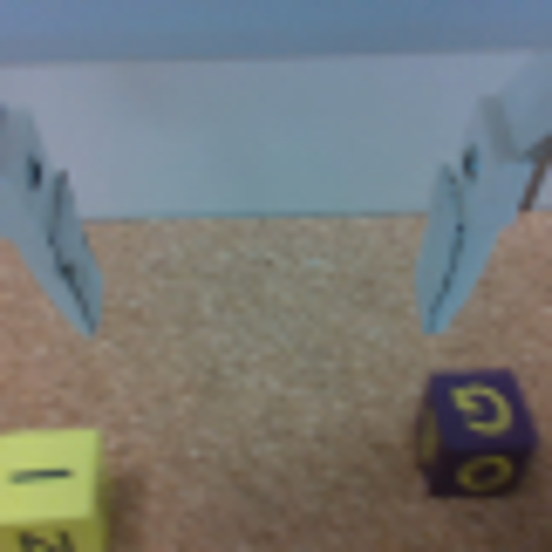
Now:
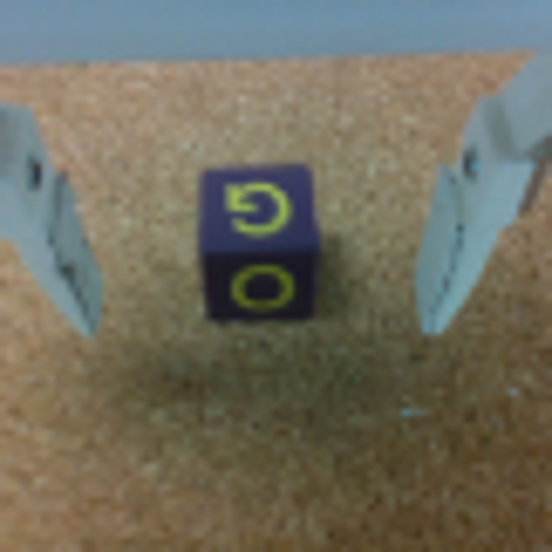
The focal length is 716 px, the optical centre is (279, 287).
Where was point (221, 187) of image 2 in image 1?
[447, 389]
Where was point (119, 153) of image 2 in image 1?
[319, 341]
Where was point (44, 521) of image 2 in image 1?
out of view
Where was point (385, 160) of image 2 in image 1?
[538, 349]
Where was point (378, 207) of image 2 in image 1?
[542, 393]
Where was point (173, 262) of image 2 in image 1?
[387, 441]
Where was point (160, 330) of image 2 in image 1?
[391, 504]
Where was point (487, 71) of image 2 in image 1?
out of view
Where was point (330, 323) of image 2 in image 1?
[529, 499]
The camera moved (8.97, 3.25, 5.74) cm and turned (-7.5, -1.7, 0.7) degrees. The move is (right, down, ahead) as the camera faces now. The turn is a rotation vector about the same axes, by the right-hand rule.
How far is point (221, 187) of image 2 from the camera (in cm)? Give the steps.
Match in image 1: (447, 389)
Lens distortion: small
Corrected for the turn = (447, 389) rotated by (7.5, 1.7, -0.7) degrees = (468, 293)
Parallax in x = 468 − 221 = 247 px
Pixels from centre = 468 − 279 = 189 px
Depth = (focal length × move right − pixels from centre × move ahead) / parallax = (716 × 8.97 − 189 × 5.74) / 247 = (6422.52 − 1084.86) / 247 = 5337.66 / 247 = 21.6 cm
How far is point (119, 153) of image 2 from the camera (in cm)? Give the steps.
Match in image 1: (319, 341)
Lens distortion: small
Corrected for the turn = (319, 341) rotated by (7.5, 1.7, -0.7) degrees = (340, 247)
Parallax in x = 340 − 119 = 221 px
Pixels from centre = 340 − 279 = 61 px
Depth = (focal length × move right − pixels from centre × move ahead) / parallax = (716 × 8.97 − 61 × 5.74) / 221 = (6422.52 − 350.14) / 221 = 6072.38 / 221 = 27.5 cm
